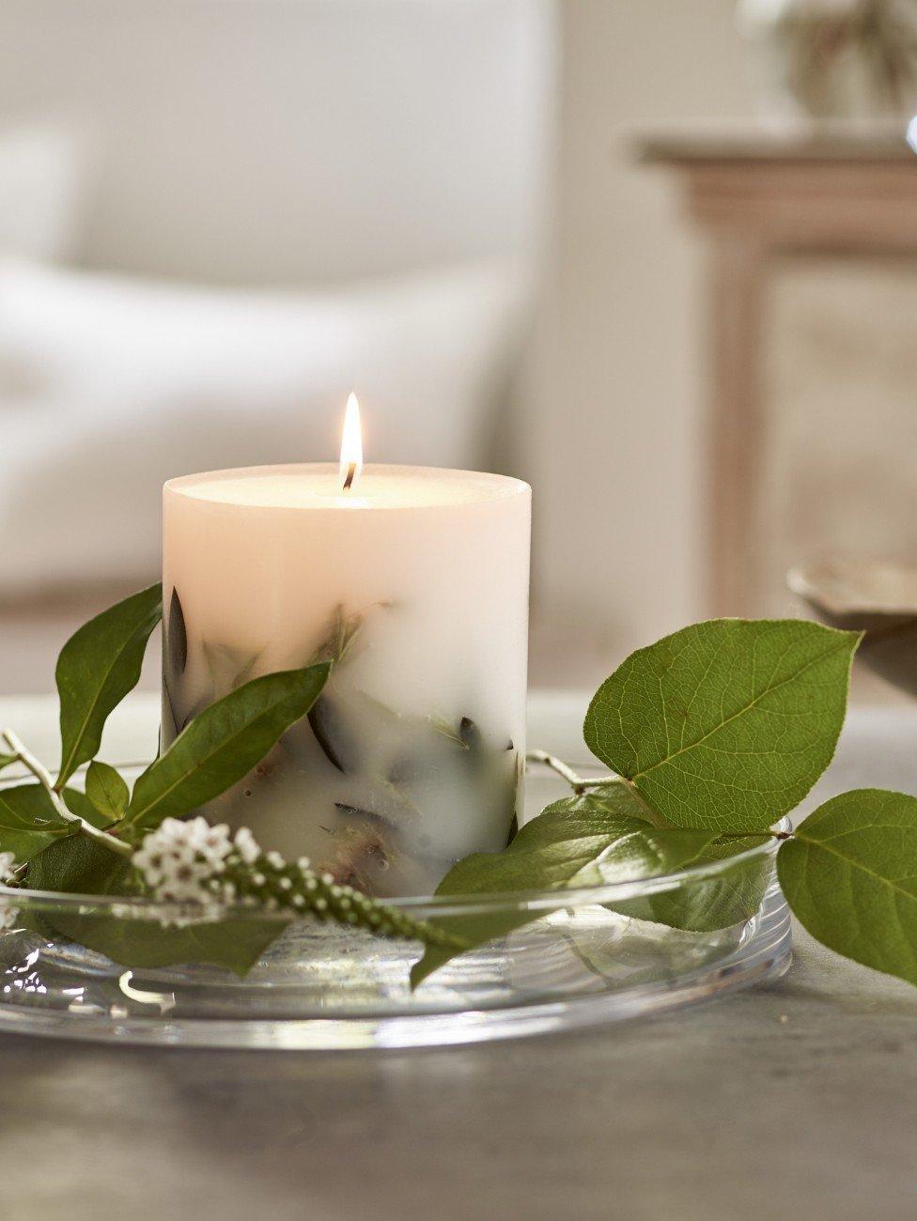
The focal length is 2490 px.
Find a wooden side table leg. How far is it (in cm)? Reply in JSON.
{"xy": [736, 426], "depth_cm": 242.1}
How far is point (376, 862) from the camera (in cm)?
66.7
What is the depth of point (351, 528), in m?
0.664
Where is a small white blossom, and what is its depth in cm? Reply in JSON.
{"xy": [193, 861], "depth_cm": 62.0}
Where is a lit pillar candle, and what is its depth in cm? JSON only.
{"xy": [383, 646], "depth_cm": 67.0}
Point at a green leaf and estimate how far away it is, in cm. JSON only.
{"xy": [562, 863], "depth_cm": 65.3}
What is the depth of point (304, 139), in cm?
272.4
